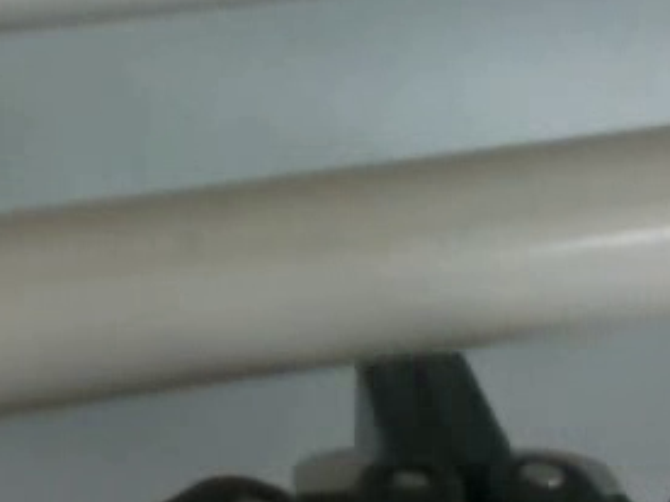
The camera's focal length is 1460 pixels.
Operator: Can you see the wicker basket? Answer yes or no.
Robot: no
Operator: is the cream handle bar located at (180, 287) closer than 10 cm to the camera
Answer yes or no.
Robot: no
